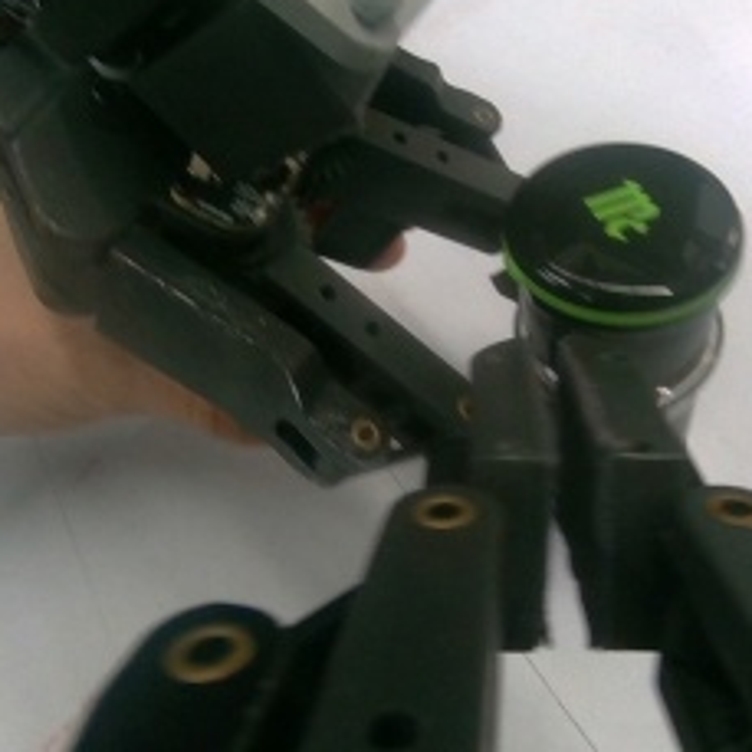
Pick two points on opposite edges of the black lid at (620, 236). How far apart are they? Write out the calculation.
Physical size ~ 3.8 cm
Opposite edges: (507, 236), (740, 236)
Size in the image = 740 - 507 = 233 px
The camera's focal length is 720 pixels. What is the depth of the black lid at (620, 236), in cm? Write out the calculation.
Distance = focal length * physical size / size in the image = 720 * 3.8 / 233 = 11.7 cm
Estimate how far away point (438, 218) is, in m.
0.16
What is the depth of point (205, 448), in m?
0.23
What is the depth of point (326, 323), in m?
0.12
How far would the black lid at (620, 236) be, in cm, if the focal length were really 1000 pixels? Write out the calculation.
Distance = focal length * physical size / size in the image = 1000 * 3.8 / 233 = 16.3 cm
